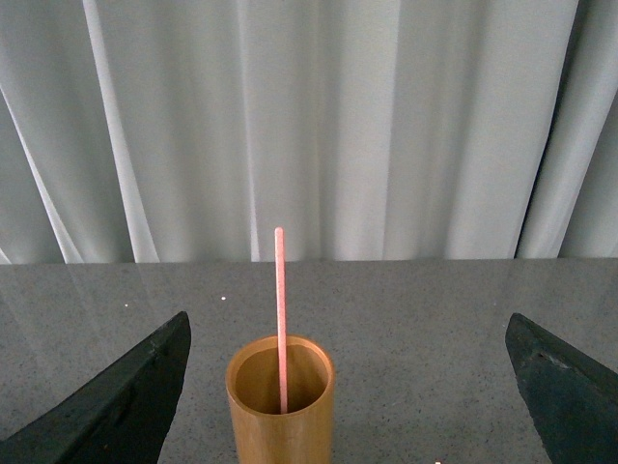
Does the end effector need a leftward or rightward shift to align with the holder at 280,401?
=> left
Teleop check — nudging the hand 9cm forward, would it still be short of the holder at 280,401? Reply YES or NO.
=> YES
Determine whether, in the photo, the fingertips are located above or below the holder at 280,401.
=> above
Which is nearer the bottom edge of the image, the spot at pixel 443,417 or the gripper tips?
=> the spot at pixel 443,417
